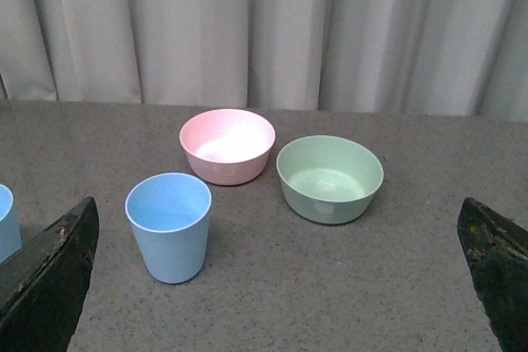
How far away does the green bowl sit from the point where this was shot? [m] Round it. Answer: 0.55
narrower than 0.079 m, the green bowl? Answer: Nope.
